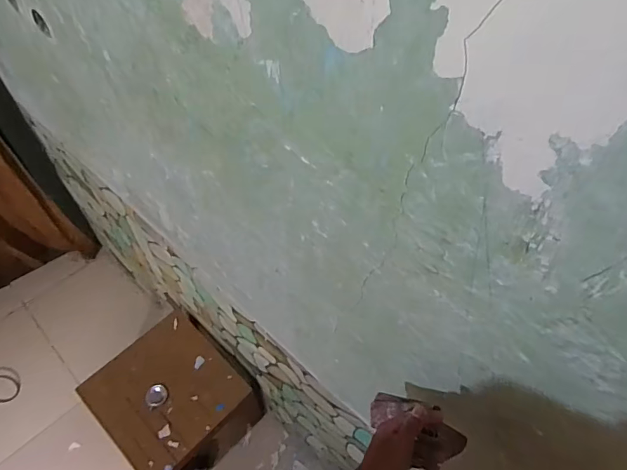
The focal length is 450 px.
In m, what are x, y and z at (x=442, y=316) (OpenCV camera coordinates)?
(0.162, 0.102, 0.564)

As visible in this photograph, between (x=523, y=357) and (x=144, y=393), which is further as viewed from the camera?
(x=144, y=393)

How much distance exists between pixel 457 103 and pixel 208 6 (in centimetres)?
31.8

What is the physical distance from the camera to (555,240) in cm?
37.5

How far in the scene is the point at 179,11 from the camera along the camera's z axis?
0.541 m

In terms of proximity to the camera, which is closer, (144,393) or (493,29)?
(493,29)

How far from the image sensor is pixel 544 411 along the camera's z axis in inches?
21.29

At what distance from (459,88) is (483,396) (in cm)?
44.4

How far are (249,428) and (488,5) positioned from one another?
1.937 meters

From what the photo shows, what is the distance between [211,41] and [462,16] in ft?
1.095

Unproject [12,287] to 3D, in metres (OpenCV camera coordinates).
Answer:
(-1.411, 0.249, 2.088)

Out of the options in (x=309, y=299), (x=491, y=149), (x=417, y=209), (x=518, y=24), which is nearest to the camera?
(x=518, y=24)

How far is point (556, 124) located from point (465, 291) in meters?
0.236

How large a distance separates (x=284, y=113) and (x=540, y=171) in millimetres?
297

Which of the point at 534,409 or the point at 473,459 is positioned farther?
the point at 473,459

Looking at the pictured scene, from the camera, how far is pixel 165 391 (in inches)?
62.13

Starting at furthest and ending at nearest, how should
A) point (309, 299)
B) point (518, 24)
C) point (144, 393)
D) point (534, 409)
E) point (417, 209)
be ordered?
1. point (144, 393)
2. point (309, 299)
3. point (534, 409)
4. point (417, 209)
5. point (518, 24)

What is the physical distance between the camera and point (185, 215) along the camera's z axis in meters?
1.027

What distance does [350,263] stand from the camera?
25.16 inches

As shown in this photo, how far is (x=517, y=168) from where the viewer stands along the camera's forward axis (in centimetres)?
35.8

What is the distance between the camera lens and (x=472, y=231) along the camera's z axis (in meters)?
0.438

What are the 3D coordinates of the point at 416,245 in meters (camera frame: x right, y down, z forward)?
(0.118, 0.012, 0.513)

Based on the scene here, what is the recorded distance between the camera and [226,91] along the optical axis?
57.9cm
